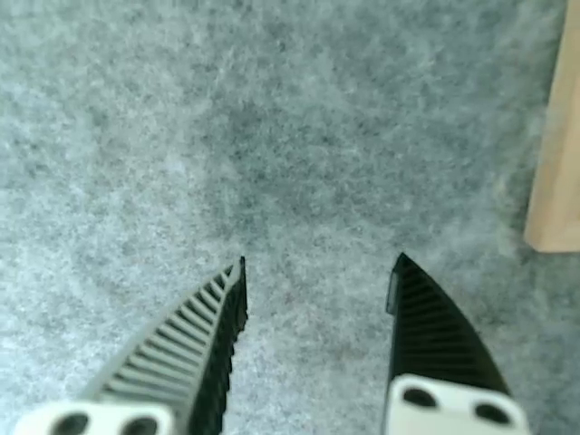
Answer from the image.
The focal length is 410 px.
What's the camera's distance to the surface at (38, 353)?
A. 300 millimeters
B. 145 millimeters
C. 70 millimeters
B
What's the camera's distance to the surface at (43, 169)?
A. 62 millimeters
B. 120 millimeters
B
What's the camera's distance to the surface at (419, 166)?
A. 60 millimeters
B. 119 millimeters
B
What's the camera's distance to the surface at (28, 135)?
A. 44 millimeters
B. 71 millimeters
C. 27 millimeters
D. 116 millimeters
D
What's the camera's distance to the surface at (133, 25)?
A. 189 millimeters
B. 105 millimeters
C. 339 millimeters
B
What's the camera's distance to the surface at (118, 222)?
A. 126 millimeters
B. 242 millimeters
A
